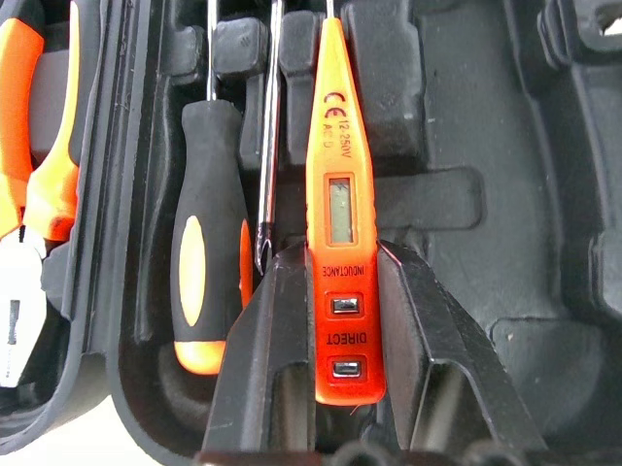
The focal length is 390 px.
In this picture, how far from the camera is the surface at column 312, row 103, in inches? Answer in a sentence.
The camera is 4.5in from the surface at column 312, row 103.
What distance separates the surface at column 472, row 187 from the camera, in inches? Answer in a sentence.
The camera is 4.4in from the surface at column 472, row 187.
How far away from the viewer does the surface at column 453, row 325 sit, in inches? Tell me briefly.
2.6in, roughly.
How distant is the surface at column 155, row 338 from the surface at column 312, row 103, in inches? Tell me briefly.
~3.3in
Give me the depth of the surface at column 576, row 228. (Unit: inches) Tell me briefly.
3.9in.
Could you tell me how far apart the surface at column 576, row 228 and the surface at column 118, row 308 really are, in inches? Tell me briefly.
About 5.0in, straight-line.
